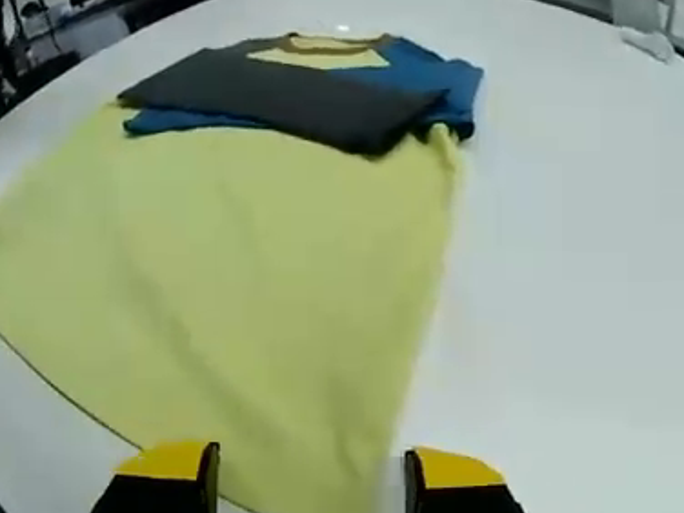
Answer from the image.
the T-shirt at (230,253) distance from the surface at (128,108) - 267mm
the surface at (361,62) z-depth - 346mm
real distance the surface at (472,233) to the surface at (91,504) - 211mm
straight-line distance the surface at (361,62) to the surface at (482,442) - 344mm
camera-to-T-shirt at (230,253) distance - 184mm
